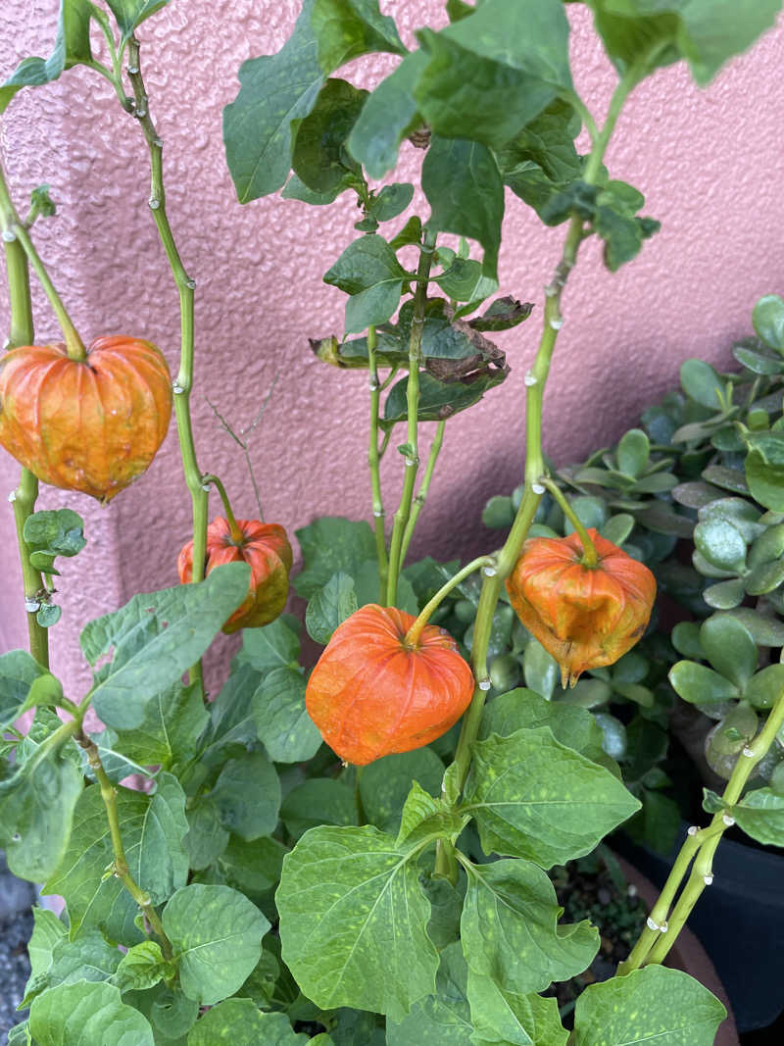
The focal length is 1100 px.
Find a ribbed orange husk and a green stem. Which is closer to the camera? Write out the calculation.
Ribbed orange husk: at (387, 685), depth: about 34.0 cm
Green stem: at (185, 329), depth: about 37.5 cm
Compare the depths: 34.0 < 37.5
Closer: ribbed orange husk
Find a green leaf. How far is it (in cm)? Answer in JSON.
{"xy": [356, 921], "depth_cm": 35.7}
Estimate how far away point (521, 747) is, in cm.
35.0
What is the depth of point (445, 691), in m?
0.341
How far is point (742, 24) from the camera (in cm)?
23.0
